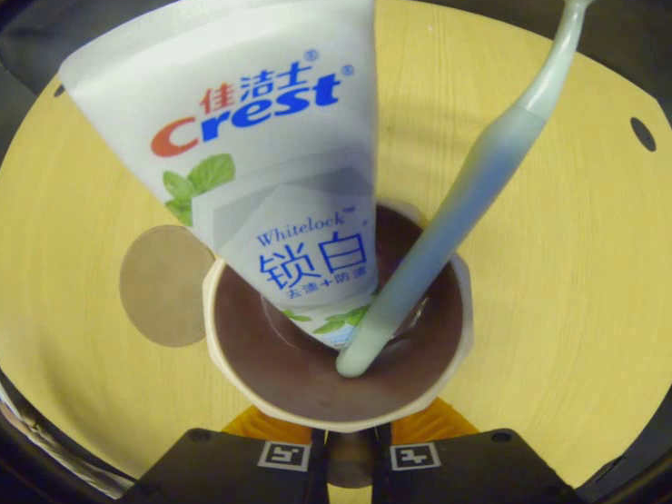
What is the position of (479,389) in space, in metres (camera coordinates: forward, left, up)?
(0.168, -0.099, -0.112)

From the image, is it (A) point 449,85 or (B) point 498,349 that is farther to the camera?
(A) point 449,85

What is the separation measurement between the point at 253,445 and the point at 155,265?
0.168 m

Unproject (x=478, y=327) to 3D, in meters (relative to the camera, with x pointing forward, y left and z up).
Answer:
(0.174, -0.094, -0.058)

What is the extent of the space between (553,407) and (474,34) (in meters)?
0.419

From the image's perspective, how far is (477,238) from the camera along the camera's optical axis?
18.0 cm

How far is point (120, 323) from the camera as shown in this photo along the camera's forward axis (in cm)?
18.4

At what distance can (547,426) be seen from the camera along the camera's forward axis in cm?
15.6

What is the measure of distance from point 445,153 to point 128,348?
0.303 m

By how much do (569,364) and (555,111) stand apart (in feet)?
0.850

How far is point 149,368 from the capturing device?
180mm

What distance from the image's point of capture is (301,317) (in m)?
0.083

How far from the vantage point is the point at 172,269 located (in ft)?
0.610

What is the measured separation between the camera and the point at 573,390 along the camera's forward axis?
0.520 ft

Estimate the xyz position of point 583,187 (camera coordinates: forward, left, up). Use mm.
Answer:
(177, -211, 61)

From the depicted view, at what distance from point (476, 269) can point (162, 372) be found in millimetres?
247

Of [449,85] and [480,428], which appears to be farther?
[449,85]

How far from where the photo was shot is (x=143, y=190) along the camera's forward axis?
0.636 ft

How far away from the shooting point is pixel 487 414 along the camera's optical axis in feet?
0.538

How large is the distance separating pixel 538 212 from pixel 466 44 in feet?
0.667
